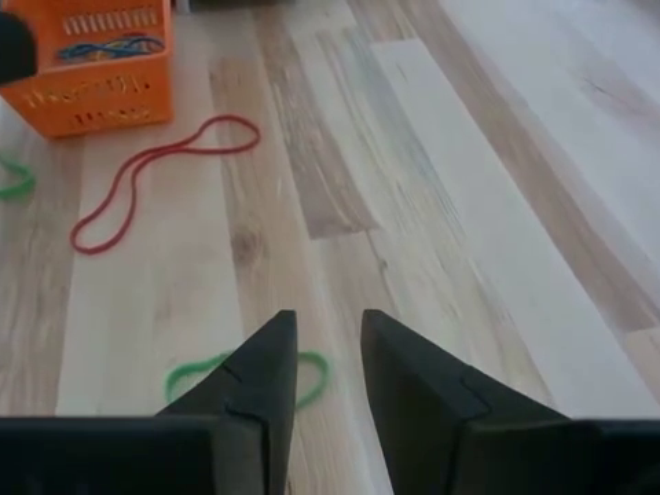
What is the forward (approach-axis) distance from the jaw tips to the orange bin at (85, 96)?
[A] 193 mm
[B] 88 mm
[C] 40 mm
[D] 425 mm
[A] 193 mm
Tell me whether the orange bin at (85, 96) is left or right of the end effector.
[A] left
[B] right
[A] left
